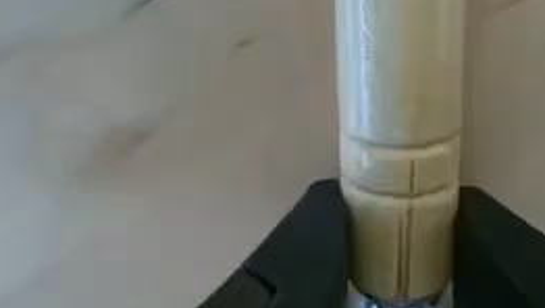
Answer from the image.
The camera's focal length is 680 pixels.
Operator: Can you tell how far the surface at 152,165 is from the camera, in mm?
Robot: Around 86 mm
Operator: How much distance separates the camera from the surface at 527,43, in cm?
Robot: Around 7.2 cm
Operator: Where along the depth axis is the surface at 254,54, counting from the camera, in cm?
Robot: Around 7.8 cm
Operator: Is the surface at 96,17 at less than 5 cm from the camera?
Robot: No
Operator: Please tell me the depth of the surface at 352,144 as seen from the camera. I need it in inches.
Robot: Around 3.2 in
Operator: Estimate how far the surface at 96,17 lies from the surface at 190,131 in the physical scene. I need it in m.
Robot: Around 0.017 m
